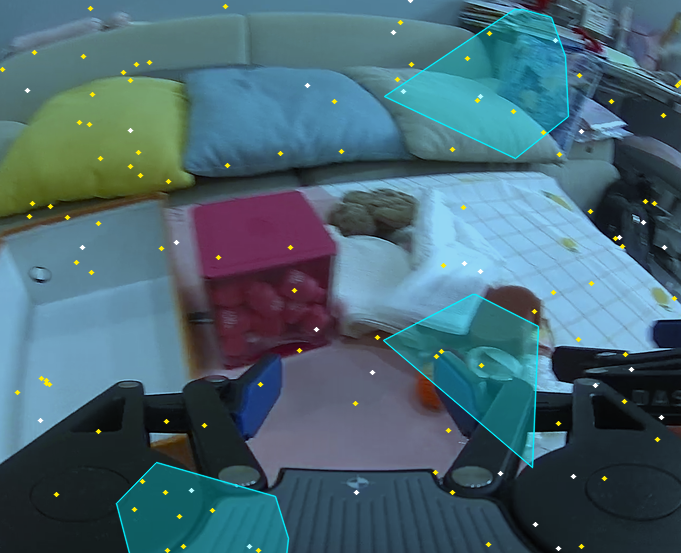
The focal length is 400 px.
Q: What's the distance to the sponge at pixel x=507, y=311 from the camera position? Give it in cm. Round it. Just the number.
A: 33
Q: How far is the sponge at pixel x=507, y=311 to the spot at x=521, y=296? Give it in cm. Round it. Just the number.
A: 2
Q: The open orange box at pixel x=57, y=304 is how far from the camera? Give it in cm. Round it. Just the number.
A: 40
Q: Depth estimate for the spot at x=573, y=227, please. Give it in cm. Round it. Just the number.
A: 63
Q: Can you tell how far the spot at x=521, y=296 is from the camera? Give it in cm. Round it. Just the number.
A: 34
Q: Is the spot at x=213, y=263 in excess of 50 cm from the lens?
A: No.
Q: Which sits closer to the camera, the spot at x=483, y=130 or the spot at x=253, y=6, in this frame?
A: spot at x=483, y=130
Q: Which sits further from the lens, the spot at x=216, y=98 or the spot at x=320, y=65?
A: spot at x=320, y=65
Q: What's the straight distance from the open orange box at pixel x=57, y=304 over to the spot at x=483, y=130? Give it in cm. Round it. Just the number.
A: 81
